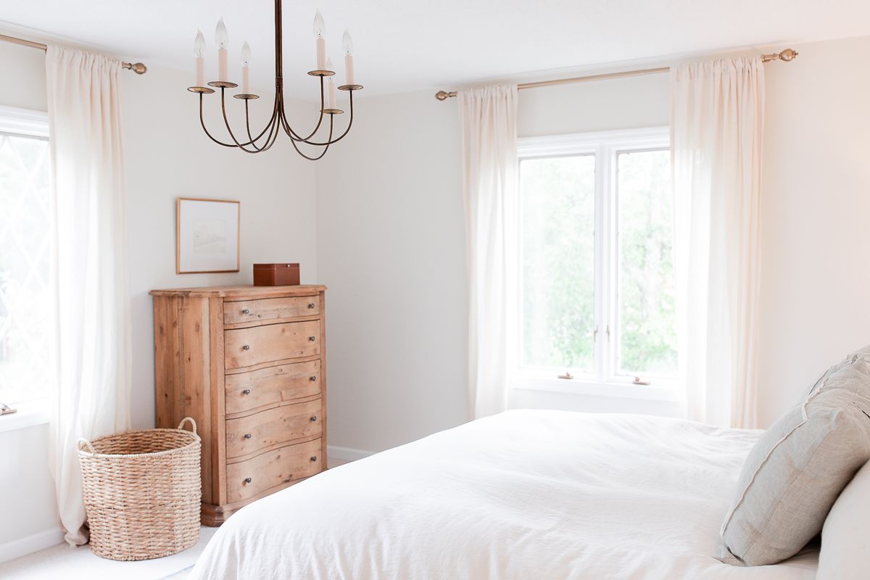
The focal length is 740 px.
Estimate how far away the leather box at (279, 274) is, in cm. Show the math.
Edges: (252, 275), (299, 274)
True size ≈ 28.4 cm
Apparent size = √((299 - 252)² + (275 - 274)²) = 47 px
Depth = focal length × true size / apparent size = 740 × 28.4 / 47 = 447.1 cm
